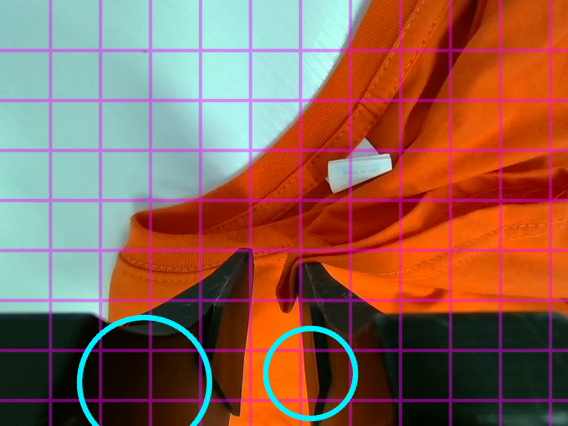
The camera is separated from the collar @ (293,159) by 152 mm.
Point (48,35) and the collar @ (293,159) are 104 mm apart.
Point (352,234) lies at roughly 153 mm from the camera.
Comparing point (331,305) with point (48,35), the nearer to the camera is point (331,305).
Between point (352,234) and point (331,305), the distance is 72 mm.
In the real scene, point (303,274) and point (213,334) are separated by 46 mm, point to point.
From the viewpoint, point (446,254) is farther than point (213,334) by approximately 75 mm.
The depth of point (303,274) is 116 mm.
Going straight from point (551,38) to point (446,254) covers 86 mm.
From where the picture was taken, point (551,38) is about 115 mm away.
